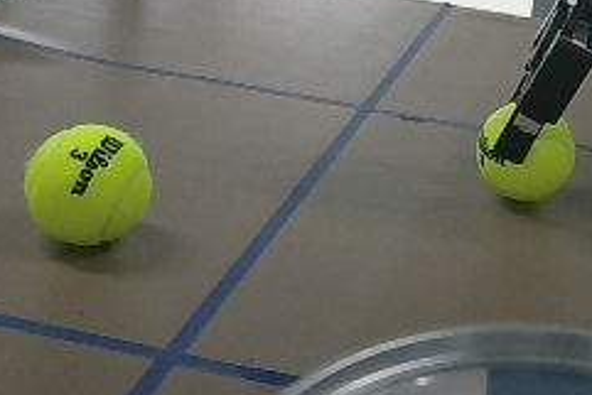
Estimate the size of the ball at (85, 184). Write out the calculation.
True span ≈ 6.7 cm
Endpoints: (25, 184), (151, 184)
Span in the image = 151 − 25 = 126 px
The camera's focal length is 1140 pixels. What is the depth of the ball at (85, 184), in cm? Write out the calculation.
Distance = focal length × true span / span in the image = 1140 × 6.7 / 126 = 60.6 cm
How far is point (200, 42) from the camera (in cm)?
104.2
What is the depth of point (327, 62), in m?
1.037
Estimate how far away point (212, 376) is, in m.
0.546
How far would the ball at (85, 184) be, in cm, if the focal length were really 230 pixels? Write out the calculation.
Distance = focal length × true span / span in the image = 230 × 6.7 / 126 = 12.2 cm
